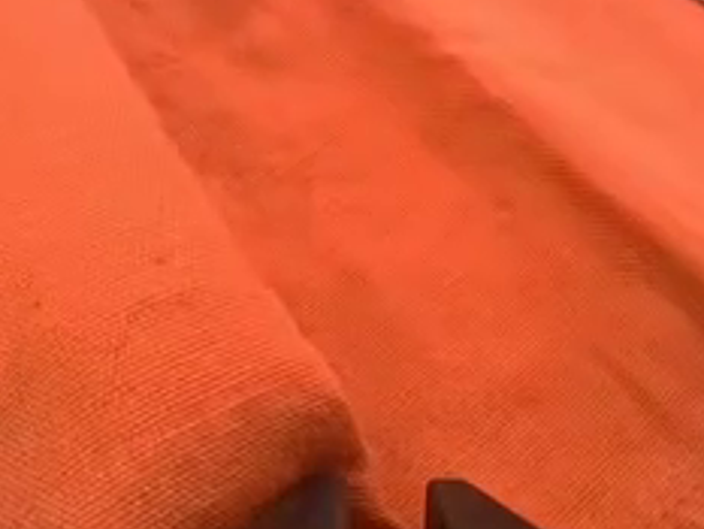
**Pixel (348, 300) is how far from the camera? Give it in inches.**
5.3 inches

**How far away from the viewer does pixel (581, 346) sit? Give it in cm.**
13.2 centimeters

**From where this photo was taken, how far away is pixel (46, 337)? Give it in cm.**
10.8 centimeters

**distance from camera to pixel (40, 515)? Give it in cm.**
9.8 centimeters

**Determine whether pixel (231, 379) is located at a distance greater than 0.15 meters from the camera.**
no

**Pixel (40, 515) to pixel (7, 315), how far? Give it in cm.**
2.7 centimeters

